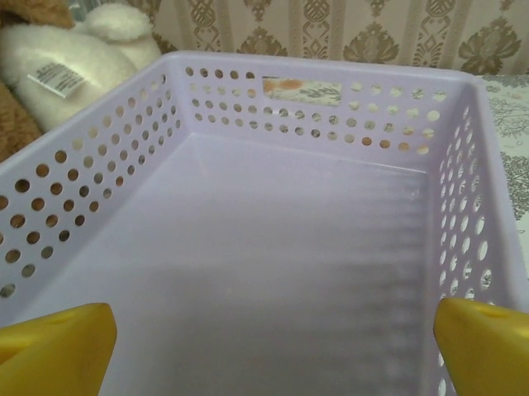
Relative to where the gripper currently aims, the white plush toy at x=74, y=57 lies 6 in left and 2 in up.
The along-axis distance from the fingertips to the white plush toy at x=74, y=57 works out to 8 in.
The basket at x=313, y=106 lies roughly 8 in from the fingertips.
